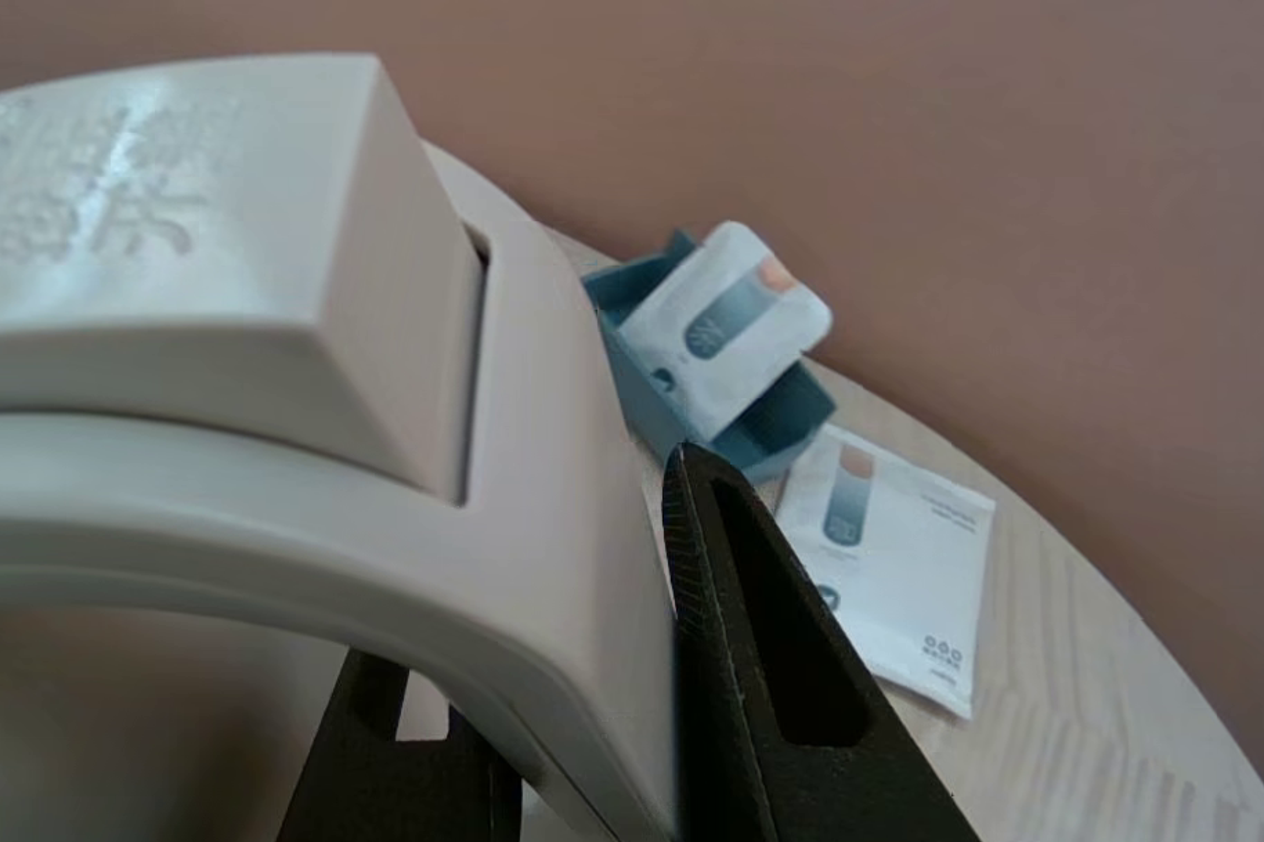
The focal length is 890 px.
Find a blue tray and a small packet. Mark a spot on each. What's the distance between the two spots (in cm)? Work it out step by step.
Blue tray: at (769, 433), depth ≈ 39.5 cm
Small packet: at (726, 322), depth ≈ 37.9 cm
Difference in the image plane ≈ 5.1 cm
Depth difference = 39.5 − 37.9 = 1.6 cm
Total distance = √(difference in the image plane² + depth difference²) = √(5.1² + 1.6²) = 5.3 cm
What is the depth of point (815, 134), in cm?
34.6
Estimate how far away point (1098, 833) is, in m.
0.356
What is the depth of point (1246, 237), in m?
0.320
